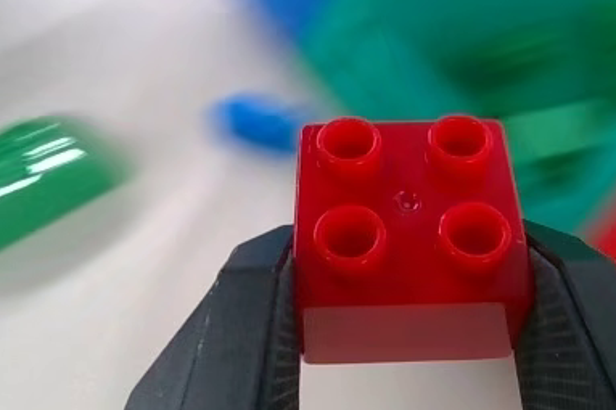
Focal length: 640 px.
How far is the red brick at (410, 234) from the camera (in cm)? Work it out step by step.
Actual size ~ 3.5 cm
Opposite edges: (407, 122), (414, 360)
Size in the image = sqrt((414 - 407)**2 + (360 - 122)**2) = 238 px
Depth = focal length * actual size / size in the image = 640 * 3.5 / 238 = 9.4 cm
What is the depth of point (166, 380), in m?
0.06
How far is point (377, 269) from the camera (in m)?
0.08
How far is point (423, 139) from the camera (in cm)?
9.5
